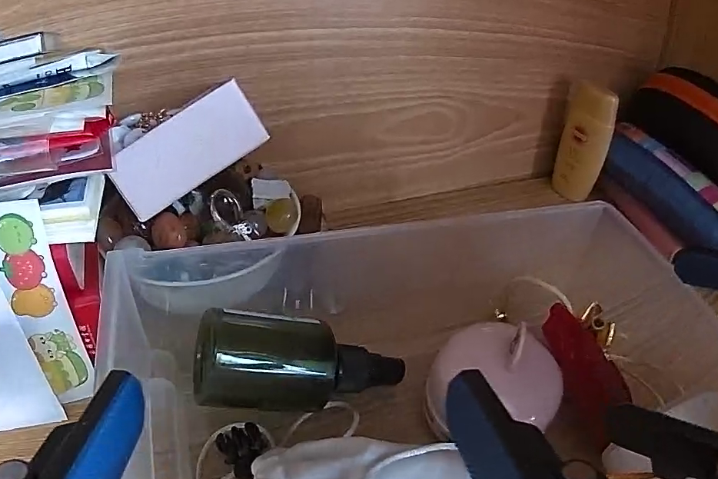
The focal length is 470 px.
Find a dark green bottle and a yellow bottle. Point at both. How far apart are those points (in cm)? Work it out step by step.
Dark green bottle: at (250, 360), depth ≈ 18.0 cm
Yellow bottle: at (593, 108), depth ≈ 31.2 cm
Gap in the image plane ≈ 30.0 cm
Depth gap = 31.2 - 18.0 = 13.2 cm
Distance = √(gap in the image plane² + depth gap²) = √(30.0² + 13.2²) = 32.8 cm
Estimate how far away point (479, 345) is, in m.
0.19
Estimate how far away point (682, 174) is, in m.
0.28
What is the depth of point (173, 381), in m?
0.21
